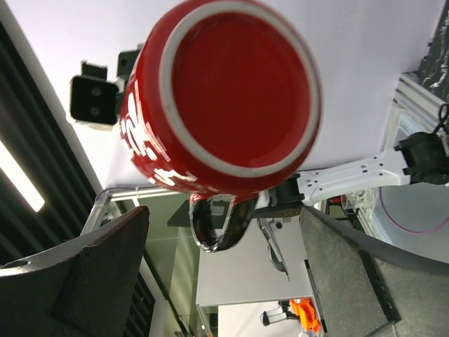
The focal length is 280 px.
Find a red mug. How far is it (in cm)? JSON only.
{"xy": [220, 112], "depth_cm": 10.9}
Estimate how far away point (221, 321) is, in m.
3.26
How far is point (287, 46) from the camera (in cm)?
11.8
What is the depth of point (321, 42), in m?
0.66
